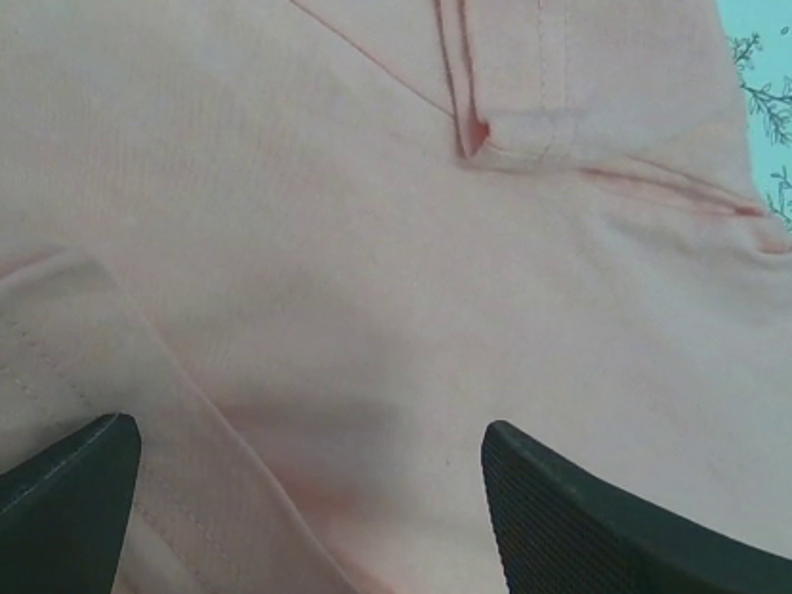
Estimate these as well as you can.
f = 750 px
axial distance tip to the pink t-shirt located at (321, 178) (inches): 2.0
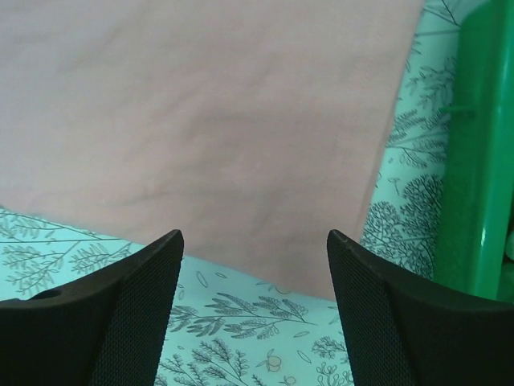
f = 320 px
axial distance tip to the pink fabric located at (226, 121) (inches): 2.9
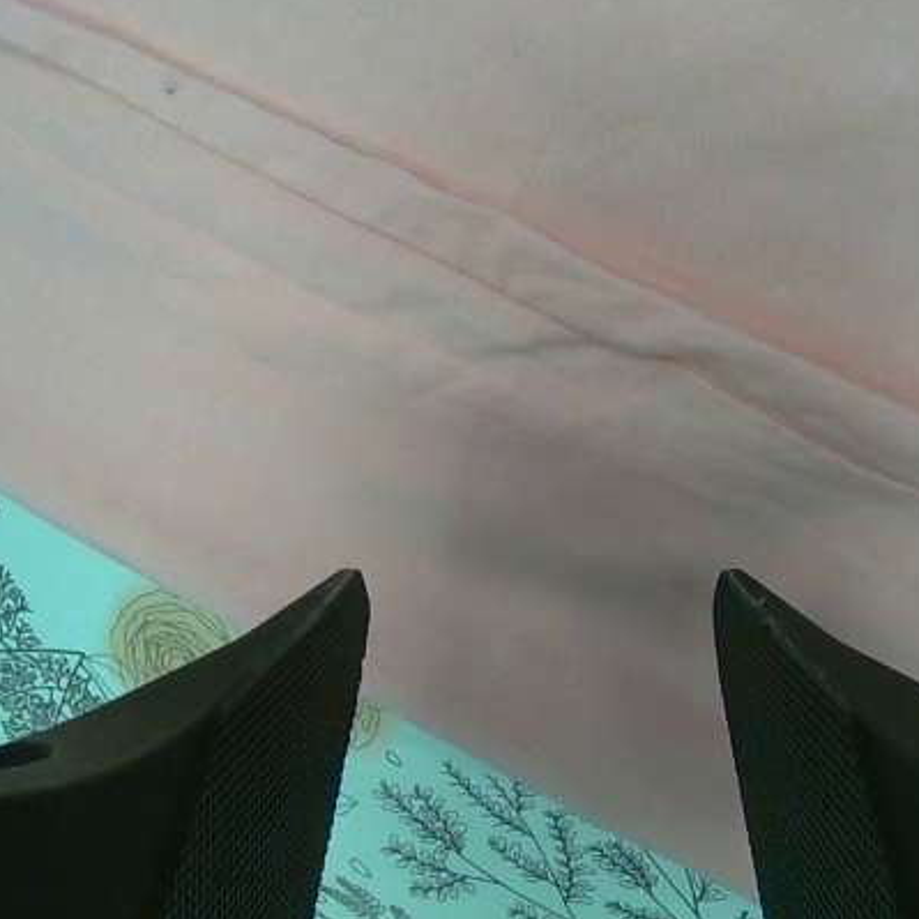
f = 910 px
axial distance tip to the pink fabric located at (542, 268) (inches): 2.2
